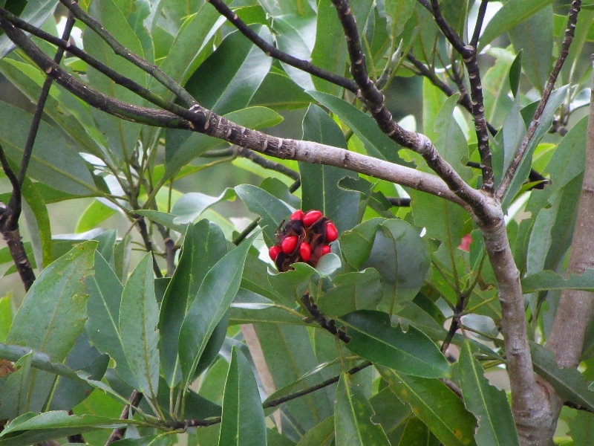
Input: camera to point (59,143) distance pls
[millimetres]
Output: around 752 millimetres
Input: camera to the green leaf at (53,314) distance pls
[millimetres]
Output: around 635 millimetres
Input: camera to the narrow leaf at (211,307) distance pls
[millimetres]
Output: around 596 millimetres
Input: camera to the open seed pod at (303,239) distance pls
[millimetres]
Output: around 576 millimetres
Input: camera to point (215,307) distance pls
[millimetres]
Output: around 593 millimetres
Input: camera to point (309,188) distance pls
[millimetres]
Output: around 637 millimetres
